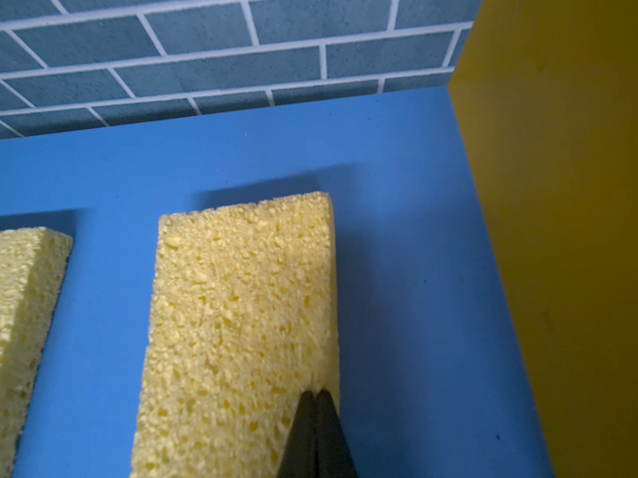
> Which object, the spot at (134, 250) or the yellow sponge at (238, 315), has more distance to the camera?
the spot at (134, 250)
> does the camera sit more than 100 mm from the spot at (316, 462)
no
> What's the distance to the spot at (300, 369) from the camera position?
8.6 cm
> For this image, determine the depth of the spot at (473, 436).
10.0 cm
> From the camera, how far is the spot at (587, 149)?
7.7 cm
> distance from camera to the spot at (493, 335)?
11.2 cm
